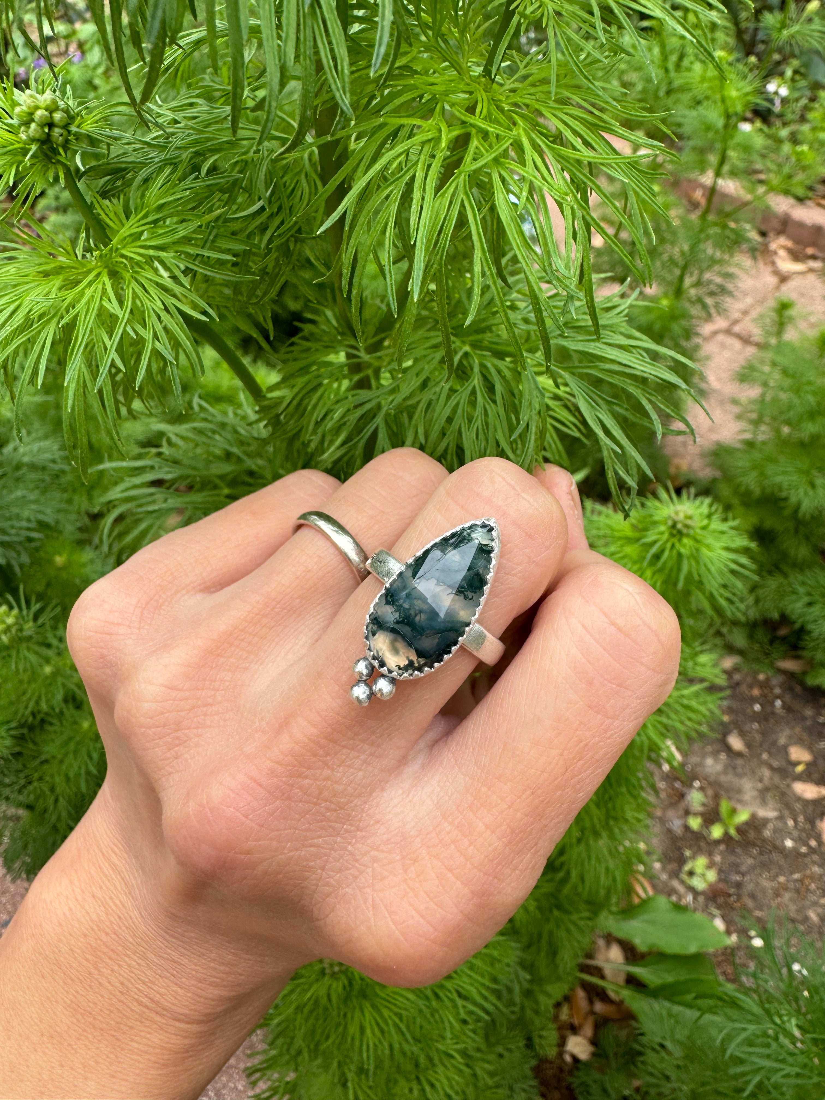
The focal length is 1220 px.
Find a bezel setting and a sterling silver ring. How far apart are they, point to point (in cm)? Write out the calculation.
Bezel setting: at (470, 624), depth ≈ 16.0 cm
Sterling silver ring: at (420, 602), depth ≈ 15.7 cm
Difference in the image plane ≈ 0.7 cm
Depth difference = 16.0 − 15.7 = 0.3 cm
Straight-line distance = √(difference in the image plane² + depth difference²) = √(0.7² + 0.3²) = 0.8 cm
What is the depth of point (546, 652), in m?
0.160
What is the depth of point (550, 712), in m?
0.157
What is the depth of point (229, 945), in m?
0.182
